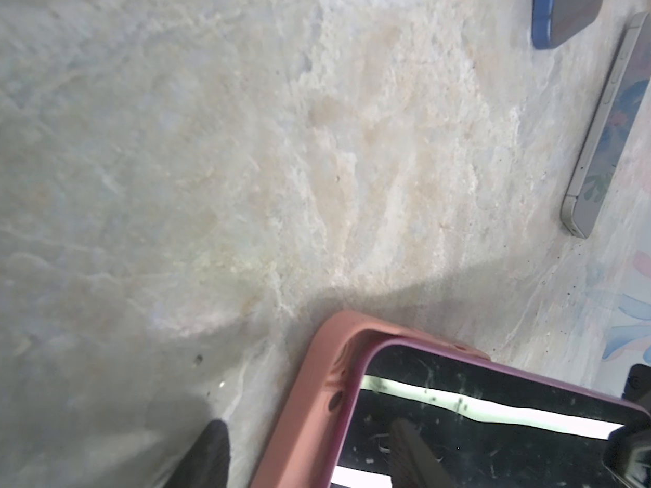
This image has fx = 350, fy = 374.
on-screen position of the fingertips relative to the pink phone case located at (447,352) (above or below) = below
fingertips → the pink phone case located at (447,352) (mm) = 59
